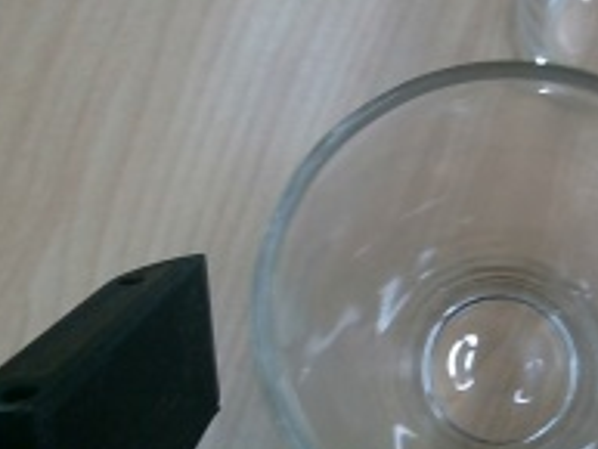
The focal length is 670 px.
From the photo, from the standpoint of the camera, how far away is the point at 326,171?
3.58 inches

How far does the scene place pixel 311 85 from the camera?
218mm

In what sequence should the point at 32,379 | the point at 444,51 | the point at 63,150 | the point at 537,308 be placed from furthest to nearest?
the point at 63,150 > the point at 444,51 > the point at 537,308 > the point at 32,379

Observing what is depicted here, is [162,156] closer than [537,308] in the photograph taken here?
No

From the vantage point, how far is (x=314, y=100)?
216 mm

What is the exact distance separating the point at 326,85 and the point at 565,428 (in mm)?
125

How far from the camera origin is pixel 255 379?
19.7 centimetres

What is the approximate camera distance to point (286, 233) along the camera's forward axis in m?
0.089

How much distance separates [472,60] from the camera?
20.5 cm

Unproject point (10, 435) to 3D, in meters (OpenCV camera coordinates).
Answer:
(-0.026, 0.019, 0.067)

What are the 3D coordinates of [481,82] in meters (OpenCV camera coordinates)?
(0.024, -0.019, 0.089)

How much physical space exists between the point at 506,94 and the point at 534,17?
0.127 metres

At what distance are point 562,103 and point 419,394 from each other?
10.7 centimetres

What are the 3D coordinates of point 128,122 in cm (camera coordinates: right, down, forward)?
(-5.2, -3.2, 23.2)

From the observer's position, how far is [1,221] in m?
0.234

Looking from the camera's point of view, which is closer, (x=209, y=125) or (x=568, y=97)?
(x=568, y=97)

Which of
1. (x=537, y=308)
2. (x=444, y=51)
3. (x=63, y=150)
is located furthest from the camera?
(x=63, y=150)

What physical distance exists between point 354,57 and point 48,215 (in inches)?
4.25

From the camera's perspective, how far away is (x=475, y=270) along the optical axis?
0.173m

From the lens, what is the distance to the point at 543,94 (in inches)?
3.50

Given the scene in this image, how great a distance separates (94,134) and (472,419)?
0.149m

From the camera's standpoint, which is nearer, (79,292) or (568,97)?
(568,97)

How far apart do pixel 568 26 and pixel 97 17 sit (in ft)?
0.508
